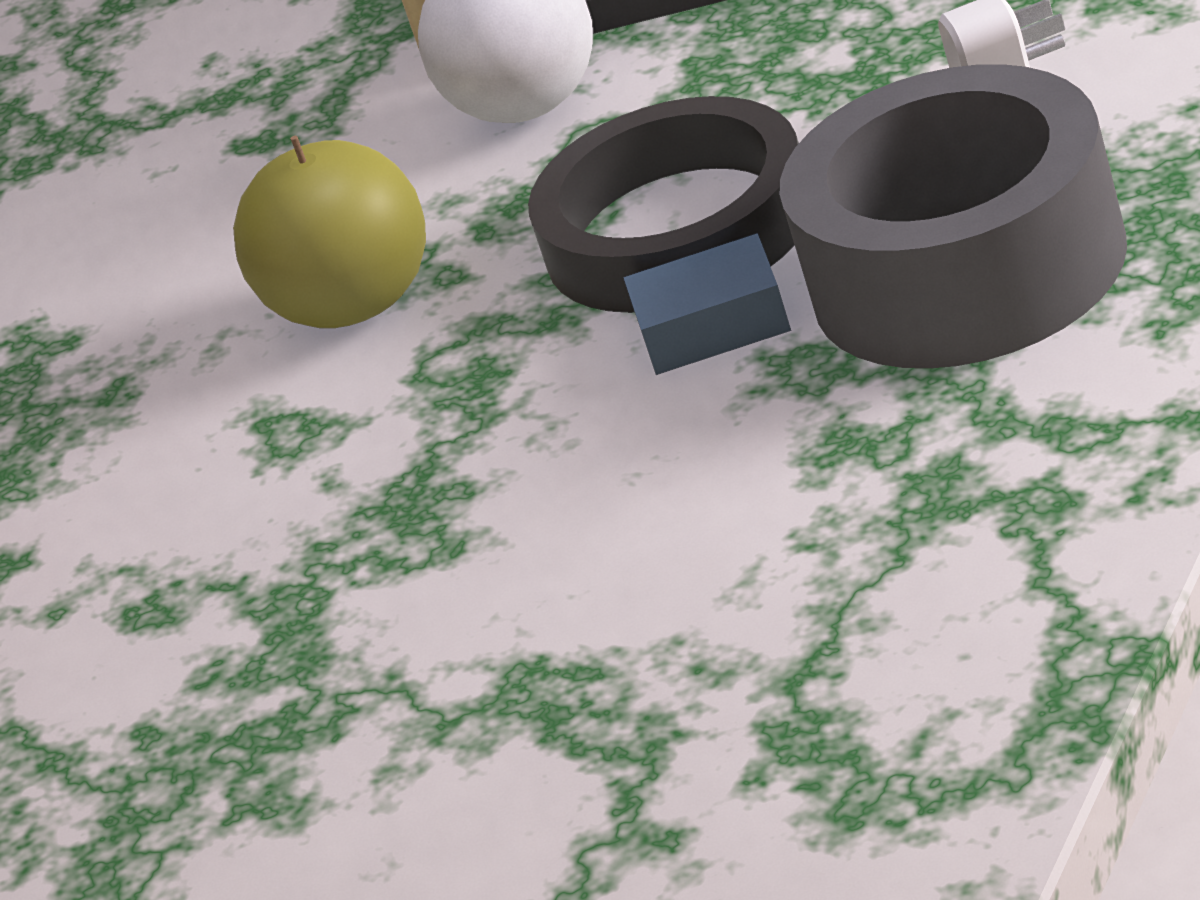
So how far away from us is the block seen at column 707, row 304 in this picture?
[A] 1.02 meters [B] 1.46 meters [C] 2.09 meters [D] 3.00 meters
-> [B]
So how far away from us is the plug seen at column 999, row 33 in this picture?
[A] 0.68 meters [B] 1.02 meters [C] 1.53 meters [D] 2.29 meters
-> [C]
So how far away from us is point column 931, row 256 in this picture?
[A] 1.40 meters [B] 3.07 meters
-> [A]
